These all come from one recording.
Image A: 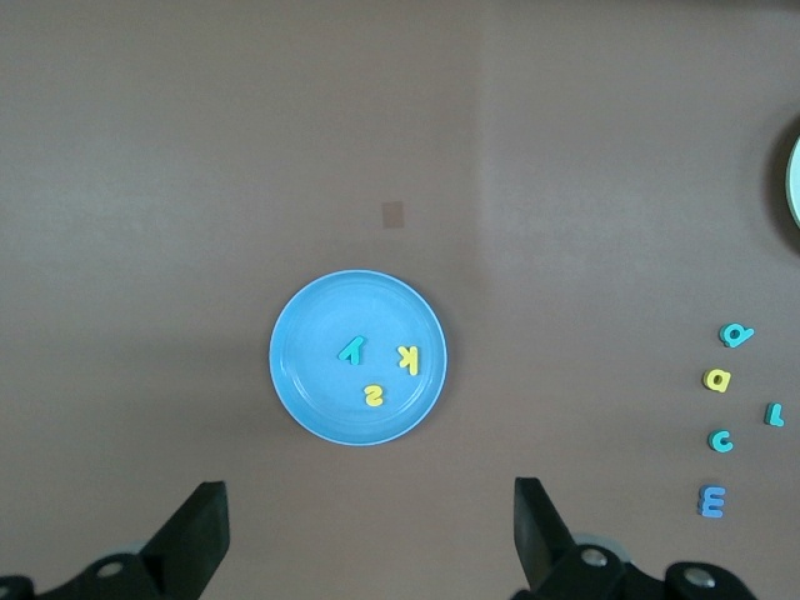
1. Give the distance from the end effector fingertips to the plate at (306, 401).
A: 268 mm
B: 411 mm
B
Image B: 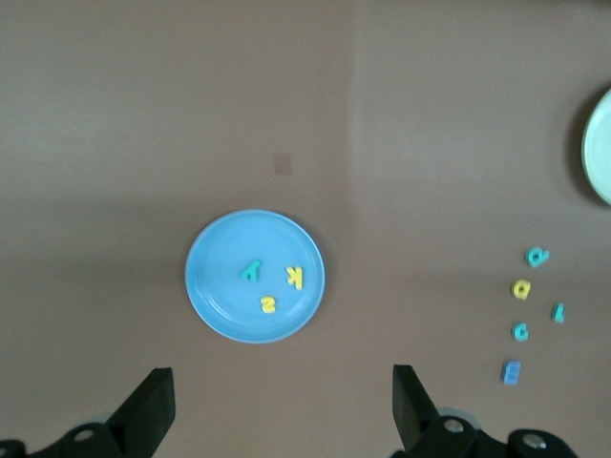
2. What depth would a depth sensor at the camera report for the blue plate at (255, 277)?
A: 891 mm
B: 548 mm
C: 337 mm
B
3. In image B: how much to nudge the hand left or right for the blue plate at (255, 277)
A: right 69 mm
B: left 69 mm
B
